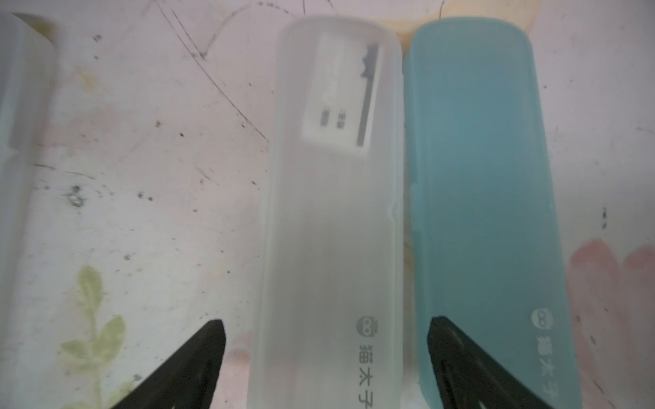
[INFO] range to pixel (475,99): 13 cm
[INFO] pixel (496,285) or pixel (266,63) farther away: pixel (266,63)
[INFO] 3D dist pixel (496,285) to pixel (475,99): 10 cm
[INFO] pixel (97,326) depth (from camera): 13 cm
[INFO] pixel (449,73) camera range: 14 cm
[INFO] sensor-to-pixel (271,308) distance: 13 cm
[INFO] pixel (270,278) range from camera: 13 cm
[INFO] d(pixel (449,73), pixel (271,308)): 17 cm
